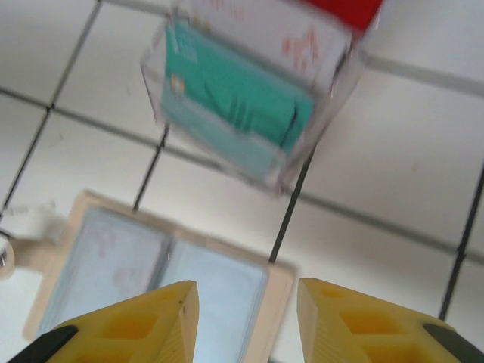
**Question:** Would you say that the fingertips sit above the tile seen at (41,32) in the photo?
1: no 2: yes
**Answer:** 1

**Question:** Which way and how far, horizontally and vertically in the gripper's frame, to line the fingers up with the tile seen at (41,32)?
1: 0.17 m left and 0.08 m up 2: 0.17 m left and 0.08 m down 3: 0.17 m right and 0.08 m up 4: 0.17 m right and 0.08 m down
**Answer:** 1

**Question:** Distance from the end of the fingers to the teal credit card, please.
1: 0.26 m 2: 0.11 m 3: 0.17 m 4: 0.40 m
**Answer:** 2

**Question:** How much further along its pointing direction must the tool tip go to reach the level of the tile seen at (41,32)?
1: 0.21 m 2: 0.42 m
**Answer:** 1

